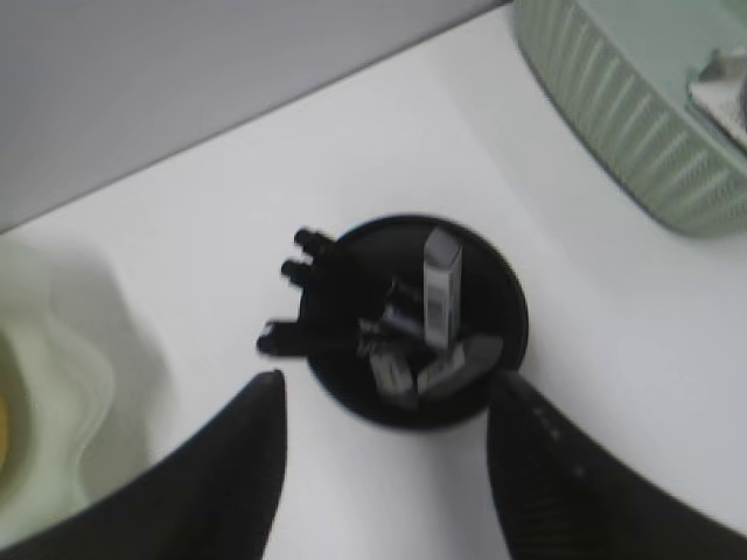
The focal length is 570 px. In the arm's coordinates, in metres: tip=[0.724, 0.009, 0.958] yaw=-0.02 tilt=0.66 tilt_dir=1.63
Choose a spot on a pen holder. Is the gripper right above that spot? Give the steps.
Pen holder: pixel (388, 244)
Spot straight below the gripper: (393, 418)
Error right in the image ≈ -0.001 m
Error up in the image ≈ 0.057 m
Image right, in the arm's axes = (cos(yaw), sin(yaw)) = (cos(-0.02), sin(-0.02)) = (1.000, -0.020)
Image up, in the arm's axes = (-sin(yaw), cos(yaw)) = (0.020, 1.000)
Move = error right * image right + error up * image up = -0.001 * (1.000, -0.020) + 0.057 * (0.020, 1.000) = (0.000, 0.057) m
Target = tip + move = (0.724, 0.009) + (0.000, 0.057) = (0.724, 0.066) m
Length of the move = sqrt(0.000^2 + 0.057^2) = 0.057 m
Lined up (within 0.02 m)? 0.057 >= 0.02, so no
